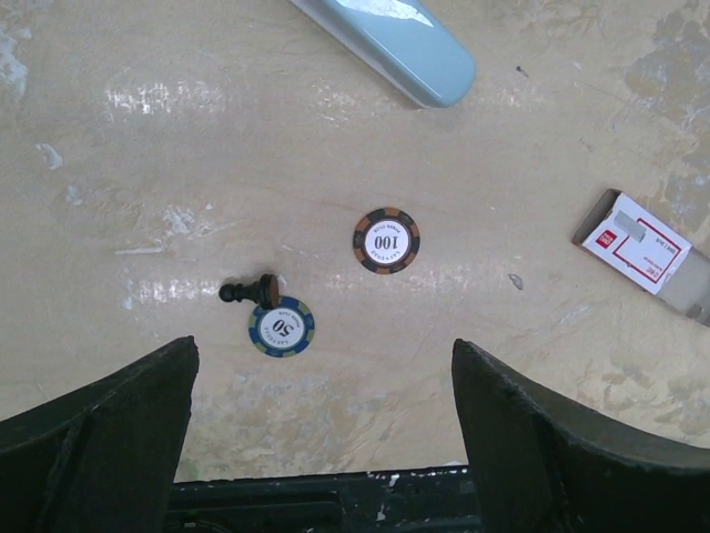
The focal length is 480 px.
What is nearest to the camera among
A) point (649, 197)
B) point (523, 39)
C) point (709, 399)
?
point (523, 39)

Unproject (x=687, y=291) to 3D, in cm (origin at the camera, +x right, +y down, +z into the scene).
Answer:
(22.5, 1.7, 32.2)

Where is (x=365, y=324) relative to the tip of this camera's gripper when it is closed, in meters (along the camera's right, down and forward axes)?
(0.016, 0.011, 0.151)

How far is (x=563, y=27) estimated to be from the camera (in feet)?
0.860

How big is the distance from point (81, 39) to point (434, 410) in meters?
0.297

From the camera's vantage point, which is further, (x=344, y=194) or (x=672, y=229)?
(x=672, y=229)

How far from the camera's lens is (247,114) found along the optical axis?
253 mm

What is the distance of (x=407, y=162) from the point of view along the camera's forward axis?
10.72 inches

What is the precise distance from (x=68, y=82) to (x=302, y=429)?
0.241 metres

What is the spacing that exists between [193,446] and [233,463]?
2.9 centimetres

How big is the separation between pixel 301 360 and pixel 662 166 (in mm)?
255

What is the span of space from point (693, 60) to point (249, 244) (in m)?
0.280

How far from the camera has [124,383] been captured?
10.1cm

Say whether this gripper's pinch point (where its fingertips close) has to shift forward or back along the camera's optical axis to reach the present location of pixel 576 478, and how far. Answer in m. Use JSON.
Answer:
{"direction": "back", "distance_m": 0.078}

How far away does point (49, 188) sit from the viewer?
0.249 m

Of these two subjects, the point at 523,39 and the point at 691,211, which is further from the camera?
the point at 691,211

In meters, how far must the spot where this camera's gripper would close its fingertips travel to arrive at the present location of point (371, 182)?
0.146

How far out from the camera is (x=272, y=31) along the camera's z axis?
243mm

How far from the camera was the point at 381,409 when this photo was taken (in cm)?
31.9

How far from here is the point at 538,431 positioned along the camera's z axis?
0.083 metres

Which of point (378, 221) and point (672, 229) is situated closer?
point (378, 221)

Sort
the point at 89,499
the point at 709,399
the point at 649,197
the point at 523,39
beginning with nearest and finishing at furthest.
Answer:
the point at 89,499, the point at 523,39, the point at 649,197, the point at 709,399

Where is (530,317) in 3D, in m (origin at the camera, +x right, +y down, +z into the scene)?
(0.115, 0.033, 0.314)

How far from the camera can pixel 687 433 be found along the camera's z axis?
0.364 meters

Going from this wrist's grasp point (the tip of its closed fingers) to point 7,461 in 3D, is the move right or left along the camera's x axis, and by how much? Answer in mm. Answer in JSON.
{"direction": "left", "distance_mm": 38}

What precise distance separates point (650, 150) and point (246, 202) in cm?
24.5

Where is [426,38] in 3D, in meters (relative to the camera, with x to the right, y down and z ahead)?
(0.032, -0.103, 0.215)
